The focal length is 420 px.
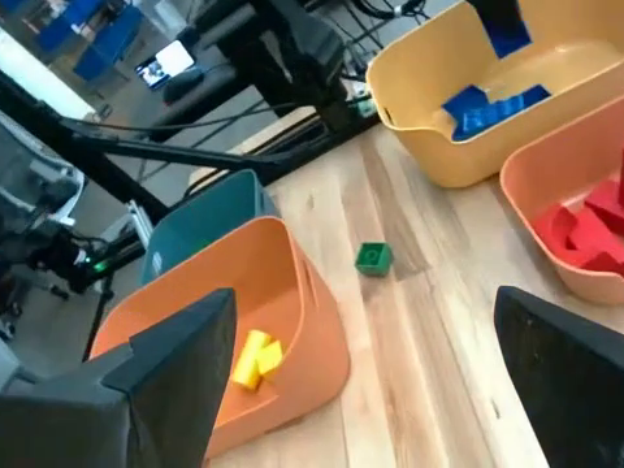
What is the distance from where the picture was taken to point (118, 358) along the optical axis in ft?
0.230

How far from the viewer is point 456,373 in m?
0.367

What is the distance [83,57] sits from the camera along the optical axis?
4579 mm

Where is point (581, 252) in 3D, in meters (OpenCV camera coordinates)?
(0.214, 0.015, 0.327)

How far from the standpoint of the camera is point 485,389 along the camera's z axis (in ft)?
1.139

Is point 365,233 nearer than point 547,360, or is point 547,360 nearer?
point 547,360

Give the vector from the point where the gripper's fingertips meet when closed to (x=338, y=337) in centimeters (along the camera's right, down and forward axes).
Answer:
(1.5, 8.7, 32.2)

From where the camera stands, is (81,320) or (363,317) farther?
(81,320)

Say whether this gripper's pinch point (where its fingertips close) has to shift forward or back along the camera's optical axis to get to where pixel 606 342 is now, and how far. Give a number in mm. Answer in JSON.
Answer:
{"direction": "back", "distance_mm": 37}

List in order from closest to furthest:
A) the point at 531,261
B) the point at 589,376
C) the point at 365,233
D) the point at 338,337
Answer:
the point at 589,376
the point at 531,261
the point at 338,337
the point at 365,233

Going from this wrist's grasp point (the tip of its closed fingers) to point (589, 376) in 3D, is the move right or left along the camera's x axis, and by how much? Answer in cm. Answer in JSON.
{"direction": "right", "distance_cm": 3.5}

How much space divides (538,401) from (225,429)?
0.360m

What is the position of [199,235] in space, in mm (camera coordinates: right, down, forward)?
(-182, 3, 685)

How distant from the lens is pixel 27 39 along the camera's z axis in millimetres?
4211

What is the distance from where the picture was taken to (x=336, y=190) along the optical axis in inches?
23.99

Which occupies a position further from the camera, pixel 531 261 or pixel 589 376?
pixel 531 261

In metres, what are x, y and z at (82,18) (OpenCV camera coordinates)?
(-2.477, -2.324, 4.561)

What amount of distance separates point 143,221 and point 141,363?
2.266 ft

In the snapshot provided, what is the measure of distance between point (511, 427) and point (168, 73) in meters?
1.120

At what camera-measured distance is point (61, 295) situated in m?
3.007

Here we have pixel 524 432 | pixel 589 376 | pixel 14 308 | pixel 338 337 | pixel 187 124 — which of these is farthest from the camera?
pixel 14 308

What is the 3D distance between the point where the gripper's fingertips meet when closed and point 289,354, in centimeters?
24.3

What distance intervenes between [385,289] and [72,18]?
5358mm

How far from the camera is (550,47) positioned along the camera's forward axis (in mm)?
517

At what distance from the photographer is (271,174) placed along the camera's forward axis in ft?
2.302

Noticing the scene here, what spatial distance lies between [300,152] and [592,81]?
0.408m

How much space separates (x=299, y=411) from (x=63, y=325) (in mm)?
2853
